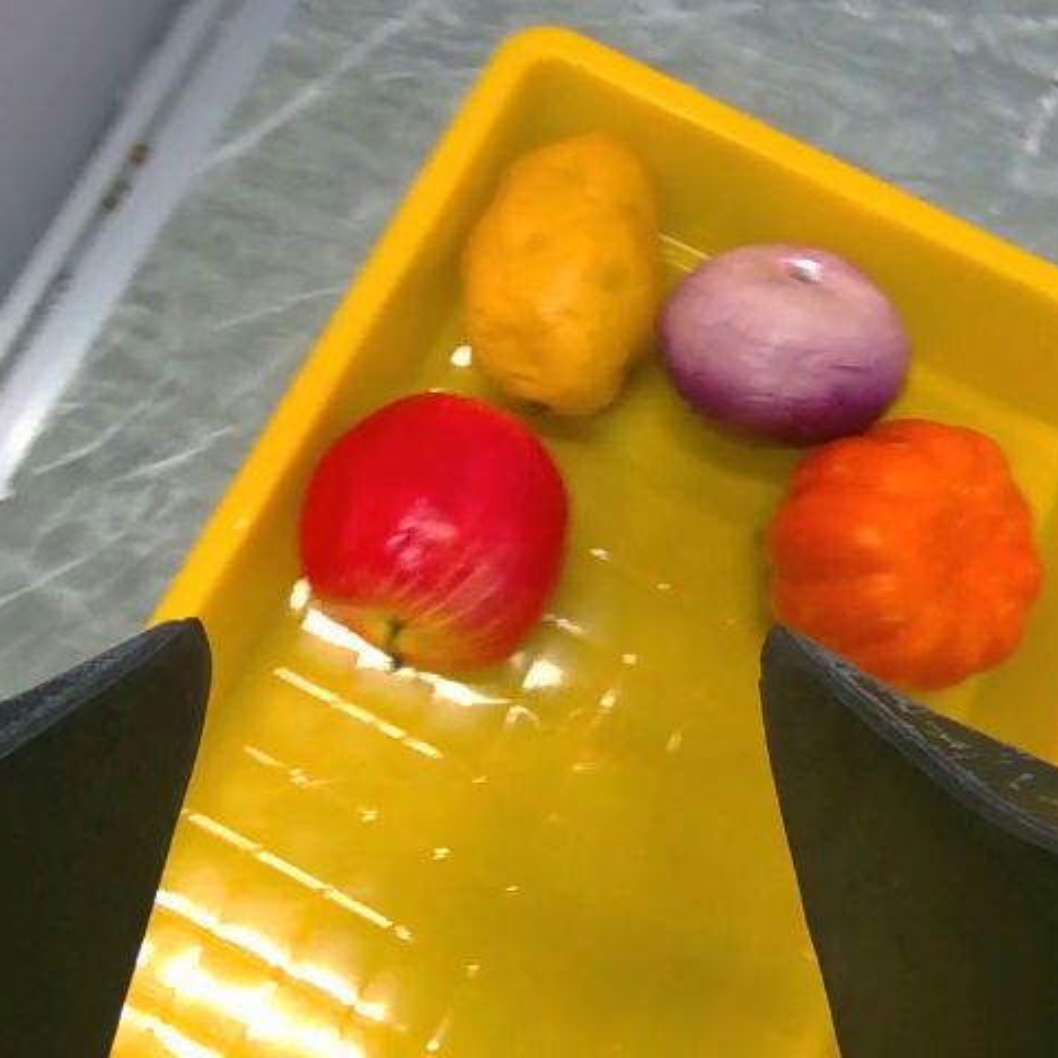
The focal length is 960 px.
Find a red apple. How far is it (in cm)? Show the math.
Pixel: (437, 501)
Edges: (407, 664), (460, 398)
Apparent span = √((460 - 407)² + (664 - 398)²) = 271 px
Physical span ≈ 7.4 cm
Distance from the camera = focal length · physical span / apparent span = 960 · 7.4 / 271 = 26.2 cm
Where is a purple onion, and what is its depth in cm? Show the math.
Pixel: (781, 325)
Edges: (662, 344), (909, 344)
Apparent span = 909 - 662 = 247 px
Physical span ≈ 7.2 cm
Distance from the camera = focal length · physical span / apparent span = 960 · 7.2 / 247 = 28.0 cm
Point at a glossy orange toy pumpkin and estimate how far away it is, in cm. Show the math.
Pixel: (904, 538)
Edges: (790, 492), (1033, 602)
Apparent span = √((1033 - 790)² + (602 - 492)²) = 267 px
Physical span ≈ 7.6 cm
Distance from the camera = focal length · physical span / apparent span = 960 · 7.6 / 267 = 27.3 cm
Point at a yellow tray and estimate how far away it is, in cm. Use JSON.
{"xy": [481, 860], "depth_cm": 30.2}
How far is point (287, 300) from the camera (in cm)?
33.9
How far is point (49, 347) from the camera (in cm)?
35.3
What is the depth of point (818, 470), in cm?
27.8
